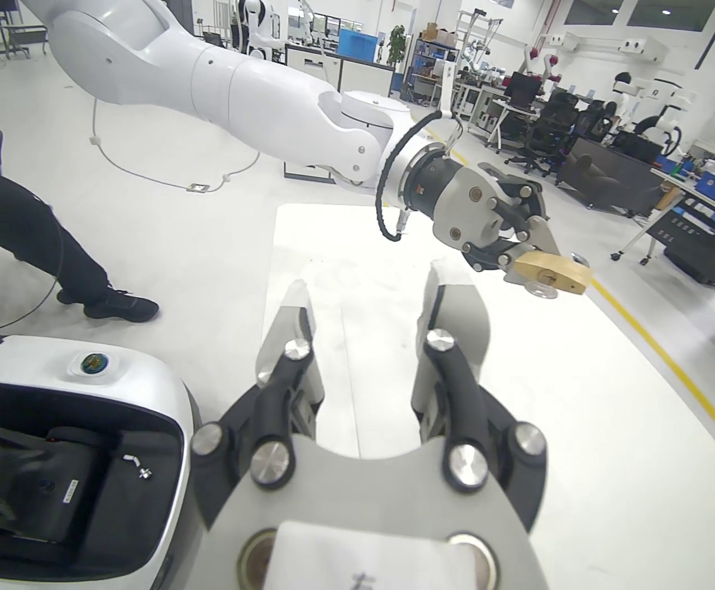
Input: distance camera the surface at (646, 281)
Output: Approx. 79.9 inches
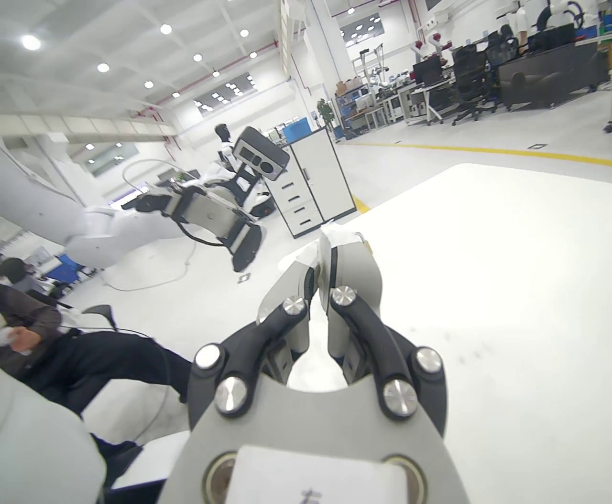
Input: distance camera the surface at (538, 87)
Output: Approx. 104.5 inches
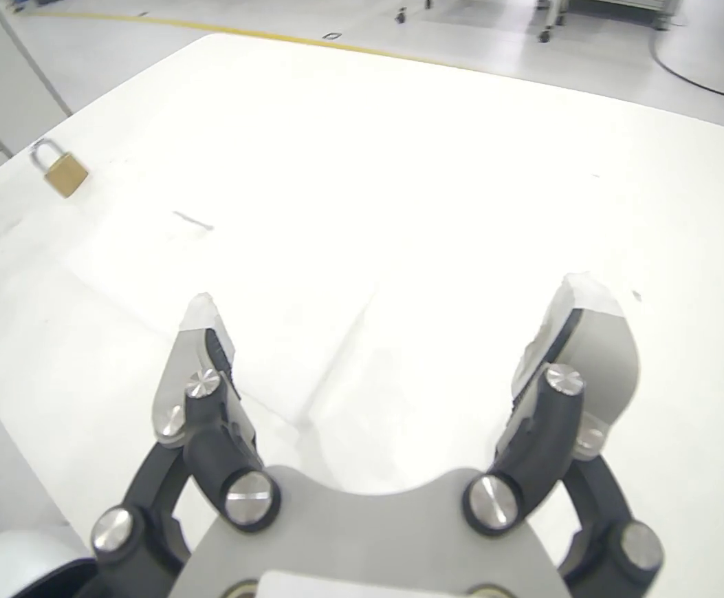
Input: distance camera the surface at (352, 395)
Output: Approx. 8.6 inches
